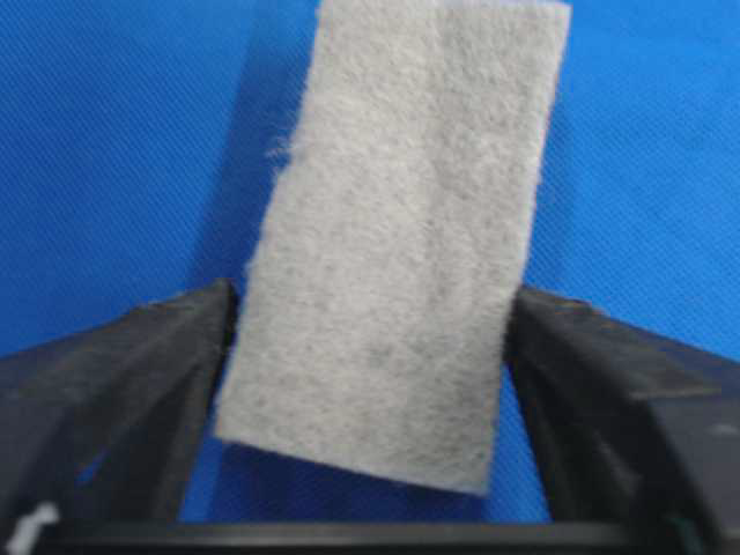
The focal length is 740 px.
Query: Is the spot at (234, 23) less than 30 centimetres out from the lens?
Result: Yep.
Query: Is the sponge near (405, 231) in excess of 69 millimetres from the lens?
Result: Yep.
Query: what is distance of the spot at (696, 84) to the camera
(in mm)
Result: Approx. 171 millimetres.
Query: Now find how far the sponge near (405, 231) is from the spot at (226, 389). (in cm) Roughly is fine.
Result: Approx. 4 centimetres.
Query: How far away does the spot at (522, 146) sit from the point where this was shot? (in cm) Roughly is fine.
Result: Approx. 14 centimetres.
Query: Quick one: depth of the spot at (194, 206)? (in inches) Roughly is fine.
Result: Approx. 7 inches.
